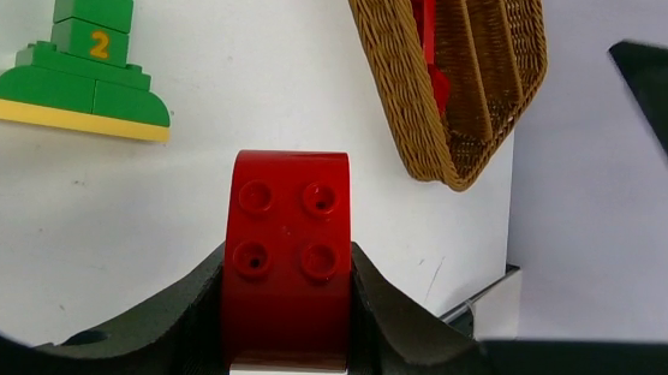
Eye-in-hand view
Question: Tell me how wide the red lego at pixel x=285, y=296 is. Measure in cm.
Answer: I'd say 3.0 cm.

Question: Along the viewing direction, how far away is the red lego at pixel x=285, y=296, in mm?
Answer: The depth is 112 mm.

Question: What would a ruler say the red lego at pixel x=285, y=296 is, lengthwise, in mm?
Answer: Around 55 mm, longest side.

